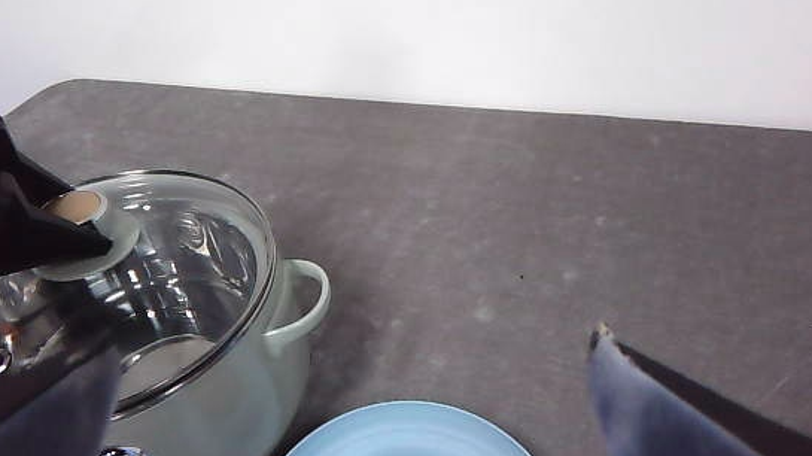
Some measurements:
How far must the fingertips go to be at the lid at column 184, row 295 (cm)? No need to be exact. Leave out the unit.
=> 44
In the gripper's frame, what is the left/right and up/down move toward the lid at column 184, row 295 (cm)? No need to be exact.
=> 14 left, then 19 down
